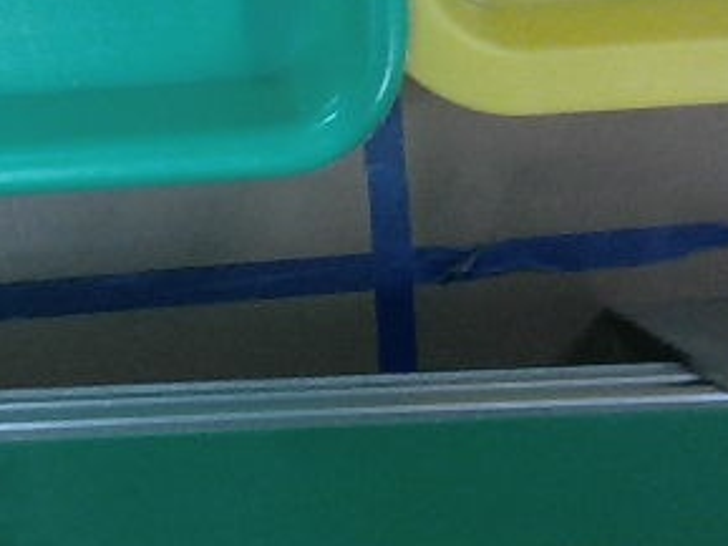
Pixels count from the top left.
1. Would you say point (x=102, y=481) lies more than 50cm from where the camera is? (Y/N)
N.
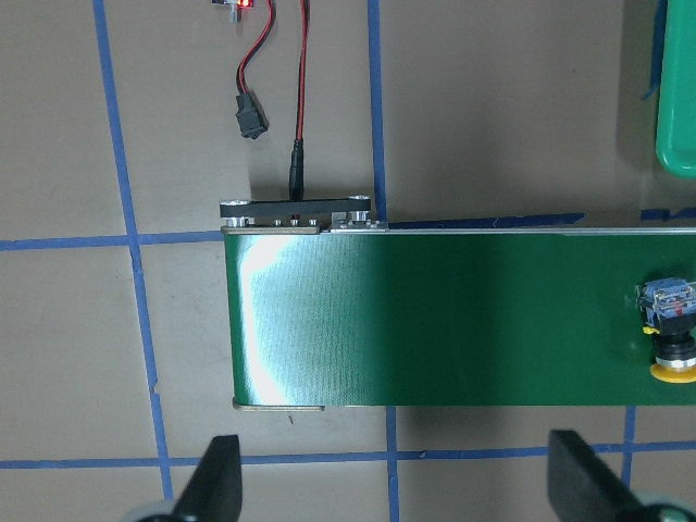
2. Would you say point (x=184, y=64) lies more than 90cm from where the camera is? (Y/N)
N.
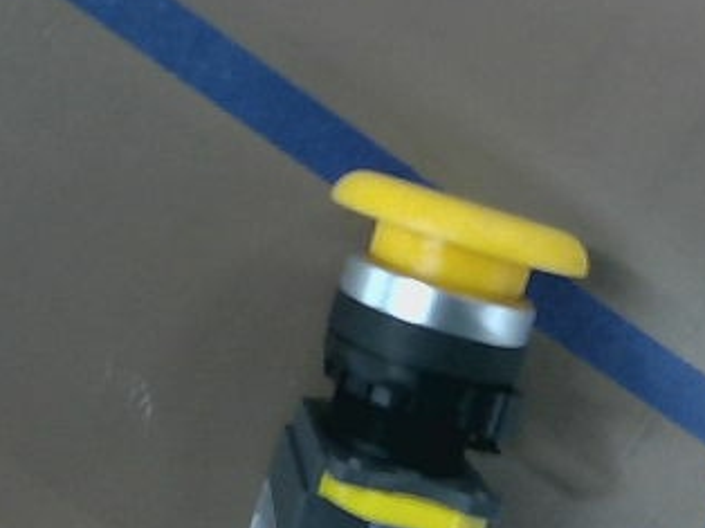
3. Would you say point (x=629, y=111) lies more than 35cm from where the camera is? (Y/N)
N.
